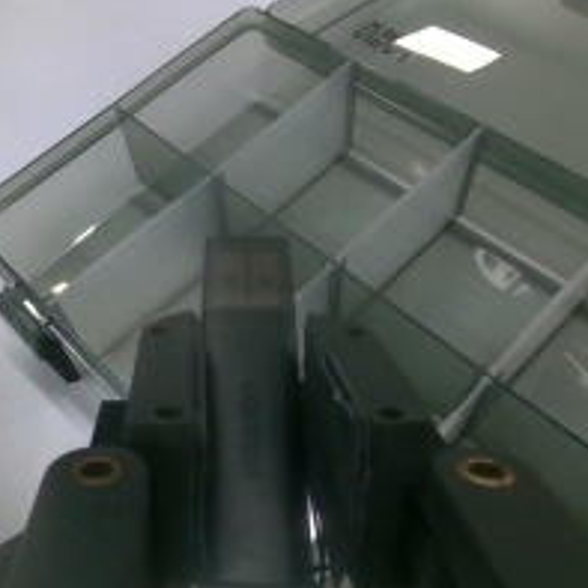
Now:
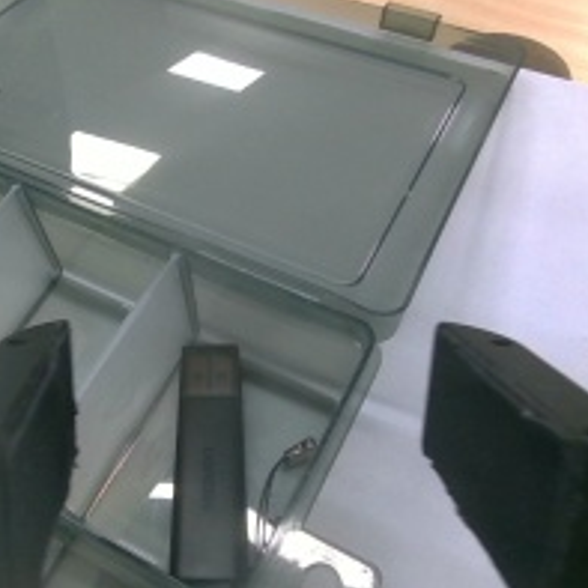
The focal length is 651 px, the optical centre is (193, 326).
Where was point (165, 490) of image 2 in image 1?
hidden
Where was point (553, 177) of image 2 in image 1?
out of view
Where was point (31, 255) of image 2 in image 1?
[451, 195]
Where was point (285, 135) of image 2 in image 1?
out of view
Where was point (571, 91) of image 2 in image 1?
out of view
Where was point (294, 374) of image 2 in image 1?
out of view
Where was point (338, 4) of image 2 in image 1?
out of view
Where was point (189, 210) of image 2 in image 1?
hidden
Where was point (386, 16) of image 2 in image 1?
out of view
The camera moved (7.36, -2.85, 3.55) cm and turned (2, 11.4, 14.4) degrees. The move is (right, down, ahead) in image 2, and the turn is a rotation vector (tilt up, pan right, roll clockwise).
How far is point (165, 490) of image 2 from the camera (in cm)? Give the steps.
In image 1: hidden, so can't triangulate
Depth ~ 16.4 cm
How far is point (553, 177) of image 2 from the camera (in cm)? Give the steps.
In image 1: out of view, so can't triangulate
Depth ~ 20.1 cm
